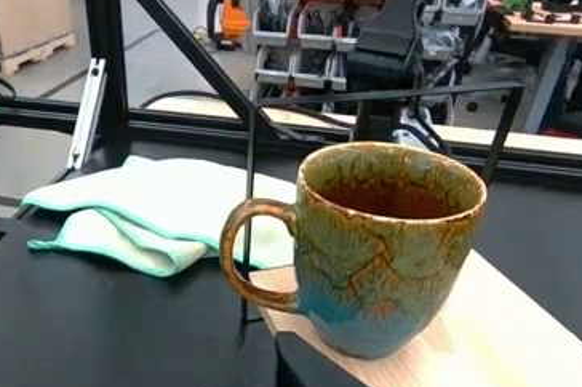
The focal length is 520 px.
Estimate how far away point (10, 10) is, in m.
3.622
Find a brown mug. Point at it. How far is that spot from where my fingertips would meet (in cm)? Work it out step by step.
Where the fingertips would meet: pixel (270, 353), depth: about 10.9 cm
Brown mug: pixel (387, 248), depth: about 25.7 cm
Ahead = object depth - fingertip depth = 25.7 - 10.9 = 14.8 cm
Right of the fingertips: about 7.3 cm
Down from the fingertips: about -2.7 cm
Distance = sqrt(ahead^2 + right^2 + down^2) = sqrt(14.8^2 + 7.3^2 + (-2.7)^2) = 16.7 cm
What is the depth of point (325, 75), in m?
2.282
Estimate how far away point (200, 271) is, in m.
0.483
